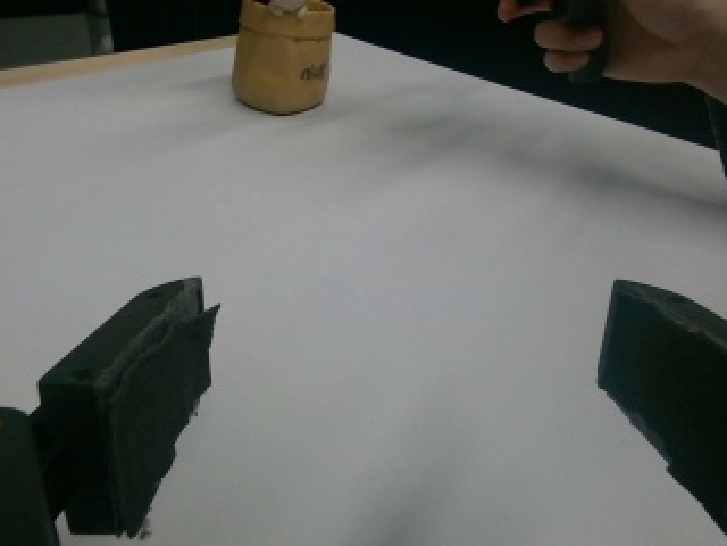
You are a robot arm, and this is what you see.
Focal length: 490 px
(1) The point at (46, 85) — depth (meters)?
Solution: The point at (46, 85) sits about 0.38 m away.
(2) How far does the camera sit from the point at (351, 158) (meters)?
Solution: Estimated at 0.36 m.
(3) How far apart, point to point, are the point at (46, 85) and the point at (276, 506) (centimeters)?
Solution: Approximately 38 cm.
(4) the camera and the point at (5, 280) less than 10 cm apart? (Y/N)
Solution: N.
